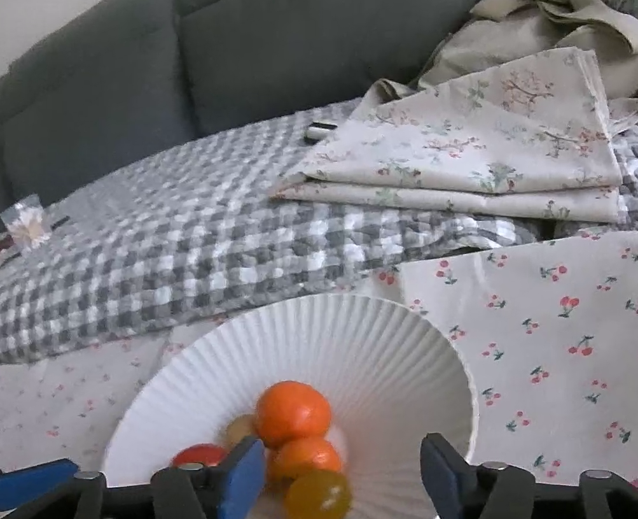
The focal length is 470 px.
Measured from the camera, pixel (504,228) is 13.4 in away.
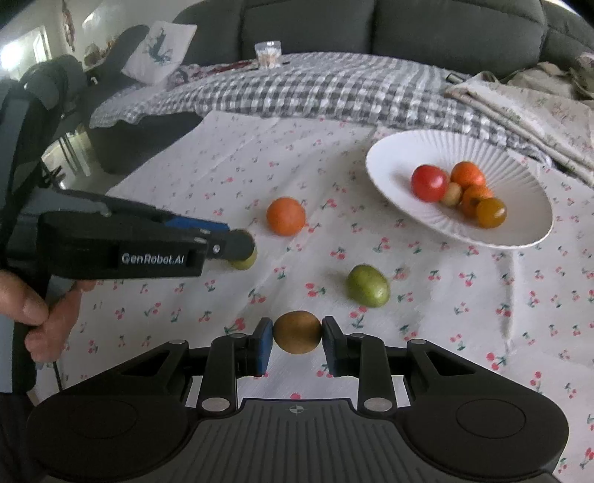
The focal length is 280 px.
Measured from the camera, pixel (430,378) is 2.5 in away.
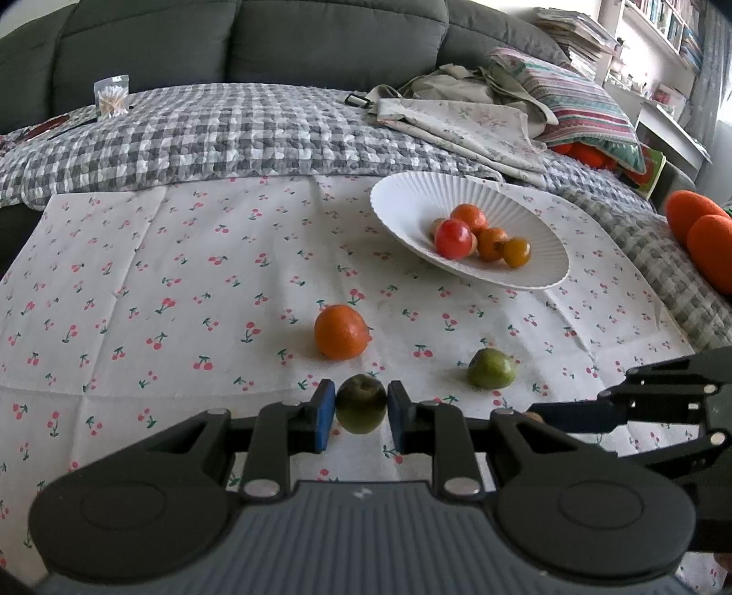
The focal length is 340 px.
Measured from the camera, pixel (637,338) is 11.2 in away.
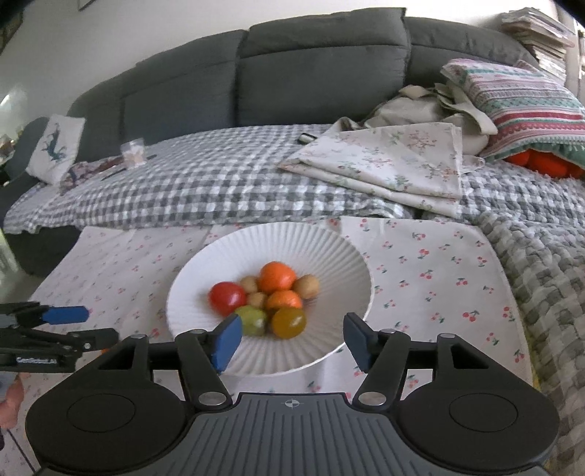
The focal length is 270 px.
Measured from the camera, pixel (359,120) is 29.1 in away.
